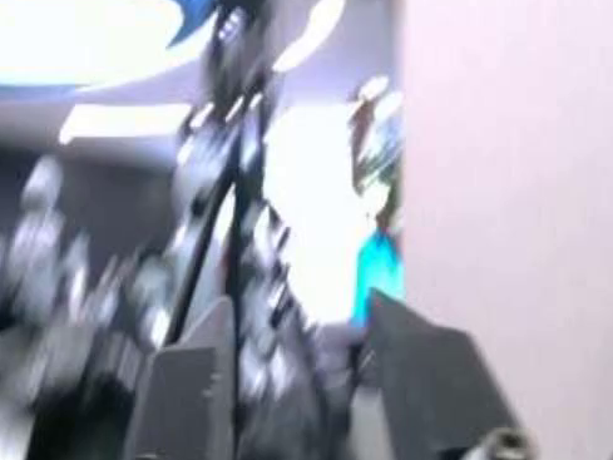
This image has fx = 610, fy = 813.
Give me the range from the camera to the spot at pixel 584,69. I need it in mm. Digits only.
627
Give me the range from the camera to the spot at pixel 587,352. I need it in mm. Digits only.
599
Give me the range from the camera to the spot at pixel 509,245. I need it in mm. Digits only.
695
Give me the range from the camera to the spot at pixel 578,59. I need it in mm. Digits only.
635
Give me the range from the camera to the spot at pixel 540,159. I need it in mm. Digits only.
664
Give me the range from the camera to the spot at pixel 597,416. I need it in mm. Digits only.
584
